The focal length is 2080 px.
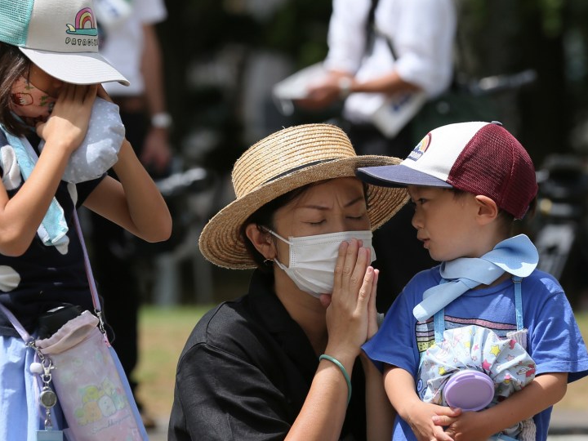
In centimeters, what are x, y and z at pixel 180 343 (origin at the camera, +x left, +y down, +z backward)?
(77, 83, -1407)

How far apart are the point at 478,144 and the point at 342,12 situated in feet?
14.0

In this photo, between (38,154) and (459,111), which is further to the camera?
(459,111)

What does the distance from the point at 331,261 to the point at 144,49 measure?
5245mm

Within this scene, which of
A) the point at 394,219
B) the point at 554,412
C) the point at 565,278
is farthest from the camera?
the point at 565,278

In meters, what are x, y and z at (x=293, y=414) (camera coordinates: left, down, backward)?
(0.00, 0.50, -5.34)

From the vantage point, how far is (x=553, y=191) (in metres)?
10.5

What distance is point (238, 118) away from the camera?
130ft

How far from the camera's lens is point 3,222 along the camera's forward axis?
472 centimetres

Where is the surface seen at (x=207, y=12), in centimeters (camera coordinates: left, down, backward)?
(150, -361, -3614)

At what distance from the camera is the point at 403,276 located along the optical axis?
7.77 metres

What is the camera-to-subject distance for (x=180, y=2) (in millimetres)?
31740

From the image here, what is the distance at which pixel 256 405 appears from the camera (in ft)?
16.9

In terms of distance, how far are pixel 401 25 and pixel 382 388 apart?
395cm

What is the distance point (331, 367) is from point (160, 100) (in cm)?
555

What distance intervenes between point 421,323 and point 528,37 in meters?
24.5

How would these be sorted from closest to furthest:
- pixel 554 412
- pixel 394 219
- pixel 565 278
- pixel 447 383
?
1. pixel 447 383
2. pixel 394 219
3. pixel 554 412
4. pixel 565 278

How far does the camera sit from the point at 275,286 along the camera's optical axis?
5.72 meters

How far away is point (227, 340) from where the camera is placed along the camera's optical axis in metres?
5.35

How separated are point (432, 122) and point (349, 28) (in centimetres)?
61

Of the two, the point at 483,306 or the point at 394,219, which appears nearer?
the point at 483,306

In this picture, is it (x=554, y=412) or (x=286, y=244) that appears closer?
(x=286, y=244)

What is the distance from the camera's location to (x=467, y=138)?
515 centimetres
